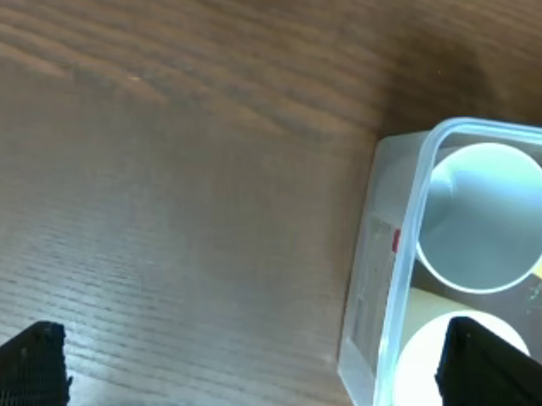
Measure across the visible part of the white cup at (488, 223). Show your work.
True span ~ 7.7 cm
Edge pixels: (474, 291), (505, 145)
Span in pixels = sqrt((505 - 474)**2 + (291 - 145)**2) = 149 px
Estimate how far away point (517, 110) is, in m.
0.377
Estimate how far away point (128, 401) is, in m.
0.351
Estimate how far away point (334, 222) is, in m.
0.364
